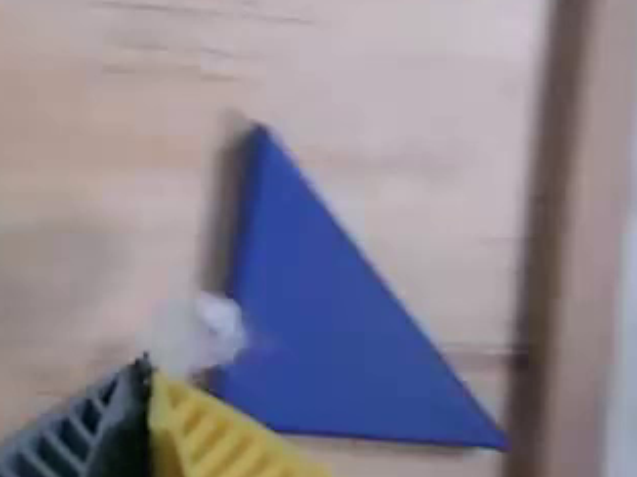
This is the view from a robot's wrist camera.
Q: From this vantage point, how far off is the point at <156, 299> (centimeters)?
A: 15.0
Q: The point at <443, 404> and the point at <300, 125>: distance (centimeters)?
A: 5.4
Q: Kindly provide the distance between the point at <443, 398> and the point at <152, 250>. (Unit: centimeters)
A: 5.6
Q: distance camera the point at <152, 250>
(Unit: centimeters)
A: 14.8
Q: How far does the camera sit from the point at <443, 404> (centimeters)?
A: 16.2
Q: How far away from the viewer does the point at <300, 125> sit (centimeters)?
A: 15.0
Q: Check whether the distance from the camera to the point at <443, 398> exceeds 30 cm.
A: No.
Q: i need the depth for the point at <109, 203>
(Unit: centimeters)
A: 14.5
